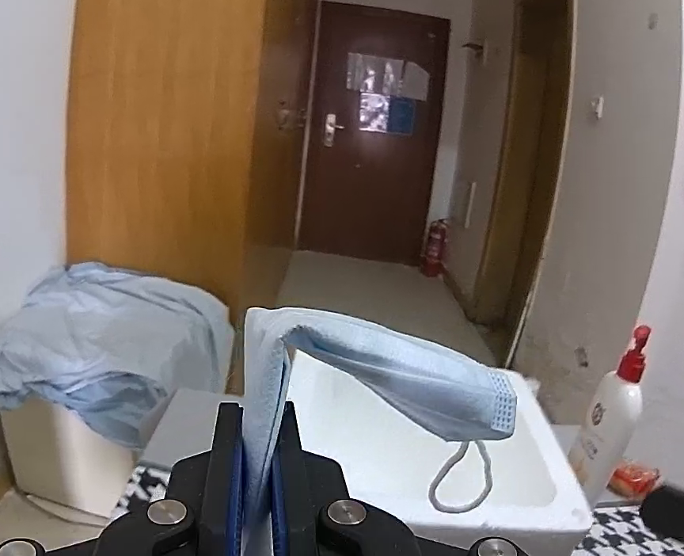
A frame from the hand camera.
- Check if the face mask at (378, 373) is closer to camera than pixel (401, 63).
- Yes.
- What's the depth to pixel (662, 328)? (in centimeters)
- About 137.9 centimeters.
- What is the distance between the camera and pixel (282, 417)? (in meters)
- About 0.110 meters.
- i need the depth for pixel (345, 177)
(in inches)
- About 151.8 inches.
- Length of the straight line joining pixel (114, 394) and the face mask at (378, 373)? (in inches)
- About 40.3 inches.
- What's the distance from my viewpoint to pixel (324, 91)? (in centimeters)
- About 364.2 centimeters.
